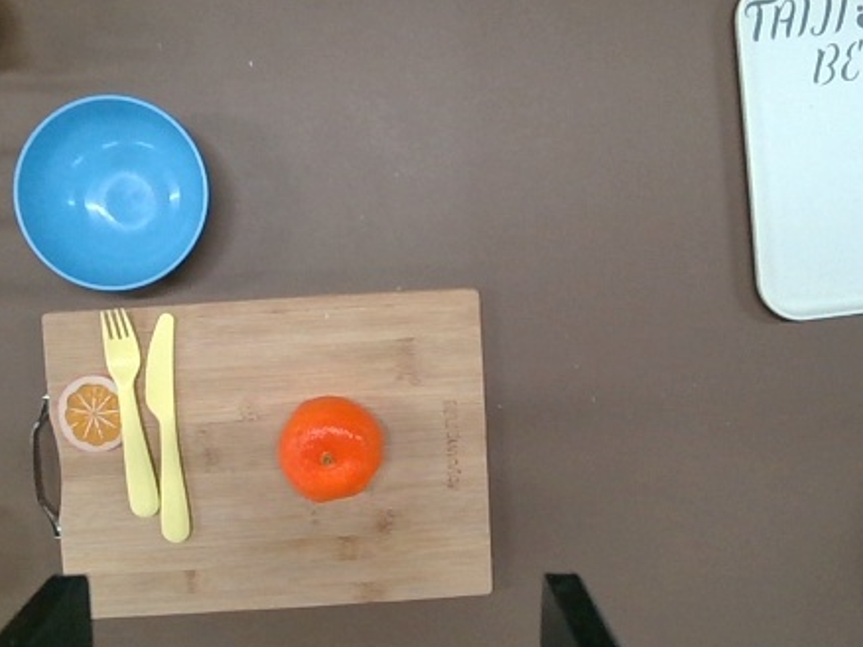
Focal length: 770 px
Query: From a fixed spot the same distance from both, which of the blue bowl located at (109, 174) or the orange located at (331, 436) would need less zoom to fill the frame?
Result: The blue bowl
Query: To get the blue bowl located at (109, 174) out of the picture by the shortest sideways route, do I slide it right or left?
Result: Left
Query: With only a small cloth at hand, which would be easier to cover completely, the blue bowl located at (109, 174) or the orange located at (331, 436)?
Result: The orange
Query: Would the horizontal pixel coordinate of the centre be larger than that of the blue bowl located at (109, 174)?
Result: Yes
